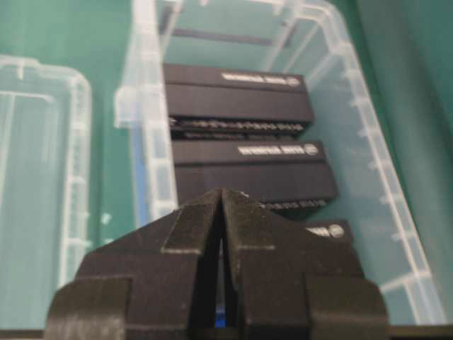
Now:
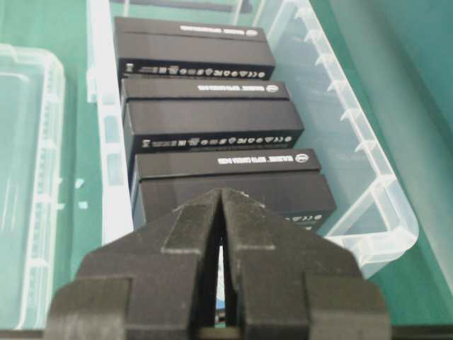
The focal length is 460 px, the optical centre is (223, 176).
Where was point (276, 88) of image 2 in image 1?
[315, 150]
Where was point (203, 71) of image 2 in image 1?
[243, 124]
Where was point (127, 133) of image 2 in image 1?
hidden
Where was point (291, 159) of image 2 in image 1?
[328, 234]
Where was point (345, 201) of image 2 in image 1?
[375, 281]
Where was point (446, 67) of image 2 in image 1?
out of view
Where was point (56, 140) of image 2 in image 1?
[85, 173]
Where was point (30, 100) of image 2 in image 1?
[56, 124]
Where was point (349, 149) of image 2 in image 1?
[386, 234]
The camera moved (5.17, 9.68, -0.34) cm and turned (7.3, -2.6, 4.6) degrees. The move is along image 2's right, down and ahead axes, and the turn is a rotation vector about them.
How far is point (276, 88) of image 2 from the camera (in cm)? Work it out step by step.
Same point in image 1: (315, 150)
Lens distortion: small
With the camera's turn undone = (315, 150) rotated by (-7.3, 2.6, -4.6) degrees = (337, 200)
Shift in y = 200 - 88 = 112 px
Pixels from centre = 200 - 176 = 24 px
Depth = (focal length * move down - pixels from centre * move ahead) / shift = (460 * 9.68 - 24 * (-0.34)) / 112 = (4452.8 - (-8.16)) / 112 = 4460.96 / 112 = 39.8 cm
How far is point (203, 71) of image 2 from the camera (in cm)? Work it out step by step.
Same point in image 1: (243, 124)
Lens distortion: small
With the camera's turn undone = (243, 124) rotated by (-7.3, 2.6, -4.6) degrees = (262, 180)
Shift in y = 180 - 71 = 109 px
Pixels from centre = 180 - 176 = 4 px
Depth = (focal length * move down - pixels from centre * move ahead) / shift = (460 * 9.68 - 4 * (-0.34)) / 109 = (4452.8 - (-1.36)) / 109 = 4454.16 / 109 = 40.9 cm
